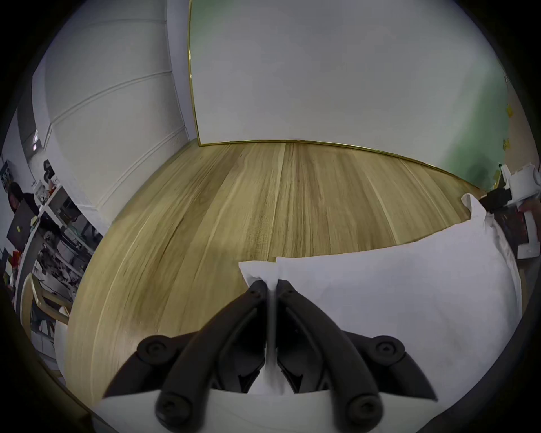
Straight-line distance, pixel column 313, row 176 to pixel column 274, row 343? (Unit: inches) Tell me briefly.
About 8.3 inches, straight-line.
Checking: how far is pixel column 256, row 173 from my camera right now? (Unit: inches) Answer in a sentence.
I'd estimate 9.2 inches.
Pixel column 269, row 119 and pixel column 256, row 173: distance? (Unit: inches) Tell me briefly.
~5.4 inches
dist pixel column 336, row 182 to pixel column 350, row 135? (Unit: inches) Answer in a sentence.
It comes to 5.9 inches.
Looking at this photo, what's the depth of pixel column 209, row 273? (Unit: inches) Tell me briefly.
About 5.2 inches from the camera.
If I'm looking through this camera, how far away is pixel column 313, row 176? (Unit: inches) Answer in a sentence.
It's about 8.9 inches away.
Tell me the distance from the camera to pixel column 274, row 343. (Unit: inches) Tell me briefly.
Approximately 3.2 inches.
